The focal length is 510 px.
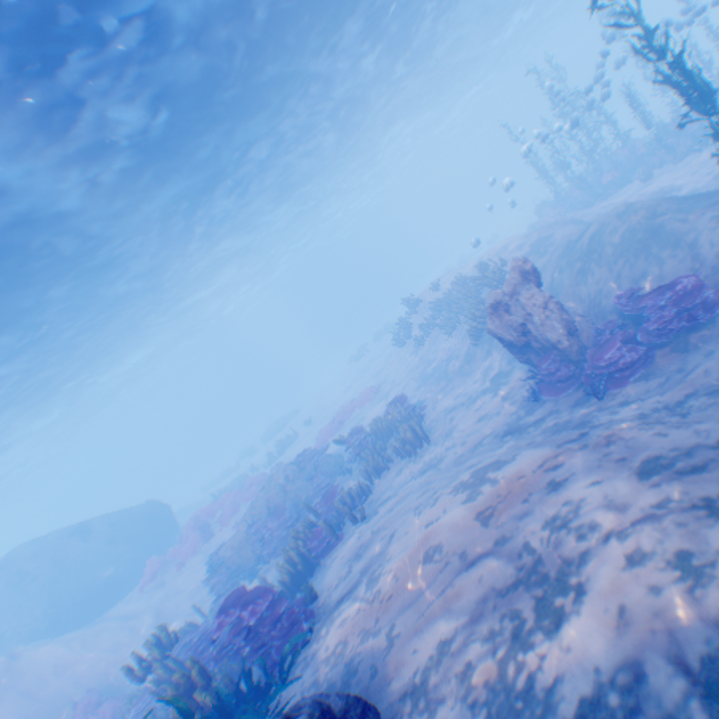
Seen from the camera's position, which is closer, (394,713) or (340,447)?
(394,713)

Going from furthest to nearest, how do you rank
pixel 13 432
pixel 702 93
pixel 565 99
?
pixel 13 432 > pixel 565 99 > pixel 702 93

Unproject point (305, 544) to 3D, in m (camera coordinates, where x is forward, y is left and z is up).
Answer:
(13.01, 1.25, -4.47)

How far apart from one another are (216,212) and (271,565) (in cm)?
1808

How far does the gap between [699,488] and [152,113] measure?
1647 centimetres

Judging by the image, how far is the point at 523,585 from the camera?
199 inches

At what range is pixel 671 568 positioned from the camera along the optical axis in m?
3.98

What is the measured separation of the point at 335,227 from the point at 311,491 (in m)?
51.0

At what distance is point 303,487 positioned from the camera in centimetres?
1969

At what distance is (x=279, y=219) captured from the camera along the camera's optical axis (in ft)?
128

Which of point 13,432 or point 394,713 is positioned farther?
point 13,432

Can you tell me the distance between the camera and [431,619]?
18.8ft

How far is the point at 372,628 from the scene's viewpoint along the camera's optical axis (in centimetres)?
664

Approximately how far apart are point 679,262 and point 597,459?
649cm

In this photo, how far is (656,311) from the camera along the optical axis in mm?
9302

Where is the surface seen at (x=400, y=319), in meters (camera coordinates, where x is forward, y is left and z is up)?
(29.63, -2.53, 2.39)

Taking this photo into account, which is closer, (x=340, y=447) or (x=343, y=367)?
(x=340, y=447)

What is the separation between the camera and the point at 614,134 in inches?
955

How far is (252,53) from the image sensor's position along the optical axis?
16.0 meters

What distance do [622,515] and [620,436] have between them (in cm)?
207

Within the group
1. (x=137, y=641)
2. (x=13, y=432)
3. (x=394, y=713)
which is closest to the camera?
(x=394, y=713)

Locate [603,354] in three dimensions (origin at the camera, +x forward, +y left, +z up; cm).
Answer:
(969, -484, 10)

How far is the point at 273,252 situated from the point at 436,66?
76.5 ft
